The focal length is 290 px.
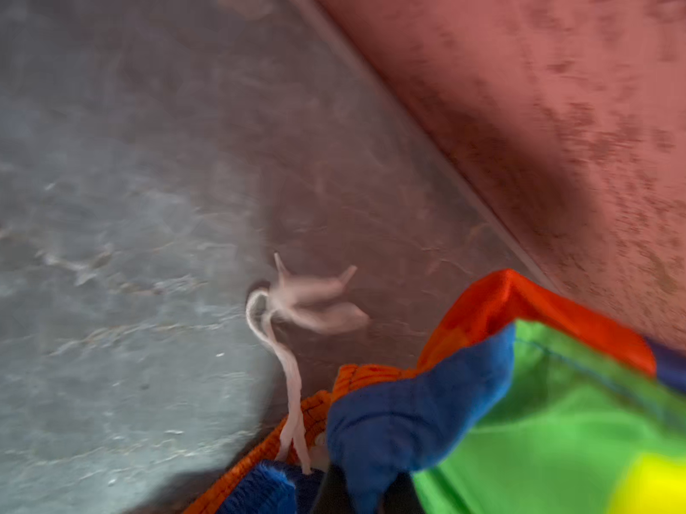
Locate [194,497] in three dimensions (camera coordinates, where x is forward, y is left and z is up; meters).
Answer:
(0.179, 0.087, -0.133)

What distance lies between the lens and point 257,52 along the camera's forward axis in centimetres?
19.1

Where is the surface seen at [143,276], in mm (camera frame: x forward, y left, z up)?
(165, 106, -10)

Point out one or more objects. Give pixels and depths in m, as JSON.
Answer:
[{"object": "white drawstring", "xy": [294, 383], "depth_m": 0.210}]

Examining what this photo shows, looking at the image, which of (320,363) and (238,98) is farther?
(320,363)

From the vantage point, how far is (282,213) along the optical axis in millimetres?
202

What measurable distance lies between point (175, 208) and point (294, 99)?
0.104 meters

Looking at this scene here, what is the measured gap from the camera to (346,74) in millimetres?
225

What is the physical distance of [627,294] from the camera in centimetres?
37.9

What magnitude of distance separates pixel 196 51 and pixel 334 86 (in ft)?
0.301

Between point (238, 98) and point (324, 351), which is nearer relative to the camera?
point (238, 98)

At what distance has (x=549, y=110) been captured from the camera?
210mm

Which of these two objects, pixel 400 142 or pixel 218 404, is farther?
pixel 400 142

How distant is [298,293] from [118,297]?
0.098 metres

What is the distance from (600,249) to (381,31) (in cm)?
33.6

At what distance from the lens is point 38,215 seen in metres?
0.144

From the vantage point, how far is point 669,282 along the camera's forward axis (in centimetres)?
31.2

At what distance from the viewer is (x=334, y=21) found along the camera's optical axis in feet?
0.742
